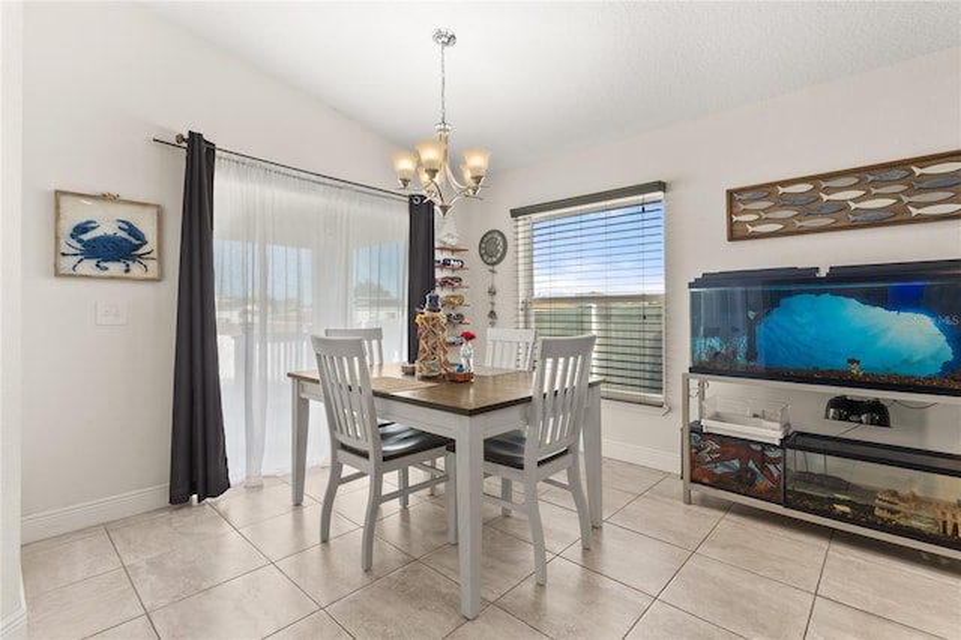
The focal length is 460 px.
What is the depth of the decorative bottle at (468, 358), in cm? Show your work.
Opposite edges: (466, 341), (467, 372)
Physical size ≈ 16.4 cm
Apparent size = √((467 − 466)² + (372 − 341)²) = 31 px
Depth = focal length × physical size ÷ apparent size = 460 × 16.4 ÷ 31 = 243.4 cm
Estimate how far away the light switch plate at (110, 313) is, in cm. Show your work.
Opposite edges: (94, 313), (127, 313)
Physical size ≈ 17.6 cm
Apparent size = 127 − 94 = 33 px
Depth = focal length × physical size ÷ apparent size = 460 × 17.6 ÷ 33 = 245.3 cm
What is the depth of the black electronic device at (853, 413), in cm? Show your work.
Opposite edges: (825, 407), (889, 414)
Physical size ≈ 33.2 cm
Apparent size = √((889 − 825)² + (414 − 407)²) = 64 px
Depth = focal length × physical size ÷ apparent size = 460 × 33.2 ÷ 64 = 238.6 cm
